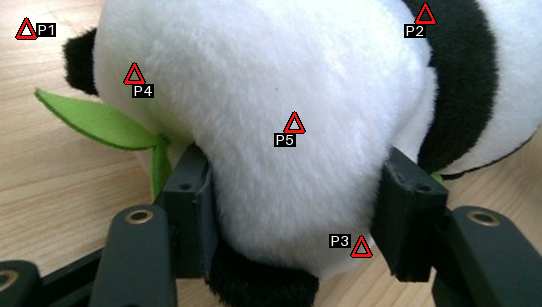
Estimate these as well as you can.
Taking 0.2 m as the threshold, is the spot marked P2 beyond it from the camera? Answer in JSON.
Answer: {"value": false}
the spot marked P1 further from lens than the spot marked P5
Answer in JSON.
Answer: {"value": true}
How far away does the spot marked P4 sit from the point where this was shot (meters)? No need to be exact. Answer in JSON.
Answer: {"value_m": 0.09}
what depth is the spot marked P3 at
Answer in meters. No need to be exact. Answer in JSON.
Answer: {"value_m": 0.09}
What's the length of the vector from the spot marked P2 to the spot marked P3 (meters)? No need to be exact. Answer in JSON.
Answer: {"value_m": 0.08}
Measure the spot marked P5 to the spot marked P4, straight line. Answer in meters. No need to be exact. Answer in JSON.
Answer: {"value_m": 0.05}
